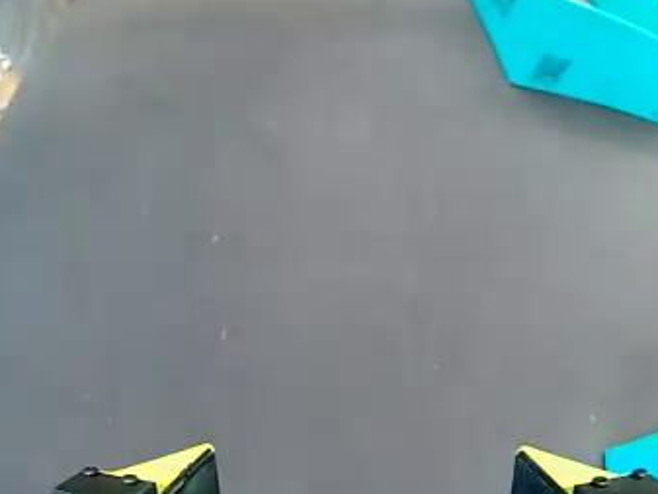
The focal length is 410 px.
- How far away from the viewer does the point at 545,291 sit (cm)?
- I'd say 32.0 cm.
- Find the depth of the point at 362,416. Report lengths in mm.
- Roughly 271 mm from the viewpoint.
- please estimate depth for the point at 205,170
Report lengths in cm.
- The camera is 35.5 cm from the point at 205,170.
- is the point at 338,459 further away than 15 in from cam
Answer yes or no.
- No.
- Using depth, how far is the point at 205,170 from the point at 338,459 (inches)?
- Best guess: 10.4 in.
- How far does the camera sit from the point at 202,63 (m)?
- Somewhere near 0.422 m.
